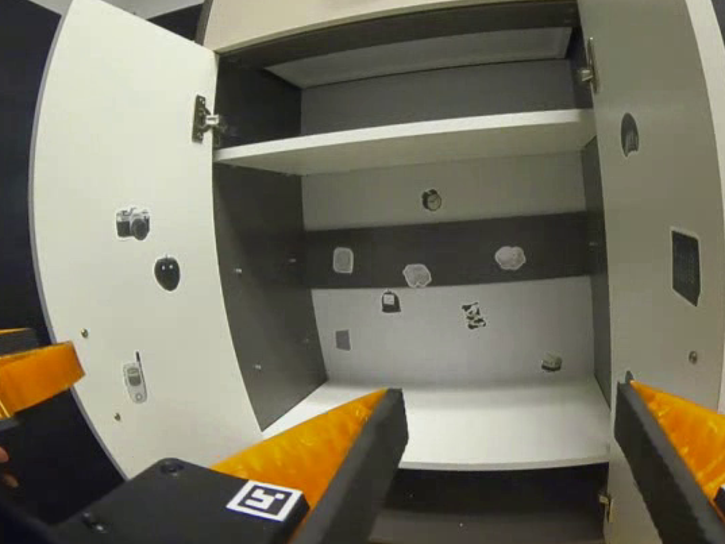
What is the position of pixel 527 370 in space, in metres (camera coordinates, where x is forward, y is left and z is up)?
(0.736, -0.285, -0.213)

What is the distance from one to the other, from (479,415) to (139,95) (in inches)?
26.51

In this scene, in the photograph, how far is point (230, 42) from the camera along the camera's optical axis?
47.5cm

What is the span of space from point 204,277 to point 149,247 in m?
0.101

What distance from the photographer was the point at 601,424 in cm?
52.7

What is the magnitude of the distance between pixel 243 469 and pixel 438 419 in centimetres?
59.2

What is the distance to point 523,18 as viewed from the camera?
0.401 meters

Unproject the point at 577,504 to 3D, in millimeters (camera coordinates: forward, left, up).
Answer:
(576, -307, -468)

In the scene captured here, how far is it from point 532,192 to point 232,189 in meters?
0.479

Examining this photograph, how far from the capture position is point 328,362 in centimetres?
84.3

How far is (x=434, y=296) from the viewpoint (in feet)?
2.487

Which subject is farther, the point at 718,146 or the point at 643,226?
the point at 643,226

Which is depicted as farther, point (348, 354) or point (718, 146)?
point (348, 354)

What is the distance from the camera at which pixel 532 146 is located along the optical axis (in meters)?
0.534

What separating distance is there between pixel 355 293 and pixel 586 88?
55.3 cm

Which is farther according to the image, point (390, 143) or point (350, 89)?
point (350, 89)

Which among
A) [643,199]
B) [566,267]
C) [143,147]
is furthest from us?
[566,267]

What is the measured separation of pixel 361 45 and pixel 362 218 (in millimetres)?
348

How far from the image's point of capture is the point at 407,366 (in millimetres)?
799

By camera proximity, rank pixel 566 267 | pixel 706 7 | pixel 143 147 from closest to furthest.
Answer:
pixel 706 7 → pixel 143 147 → pixel 566 267

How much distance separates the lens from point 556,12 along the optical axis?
376 millimetres

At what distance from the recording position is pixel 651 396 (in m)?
0.119

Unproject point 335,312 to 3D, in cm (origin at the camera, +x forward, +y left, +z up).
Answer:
(81.7, 5.3, -8.6)
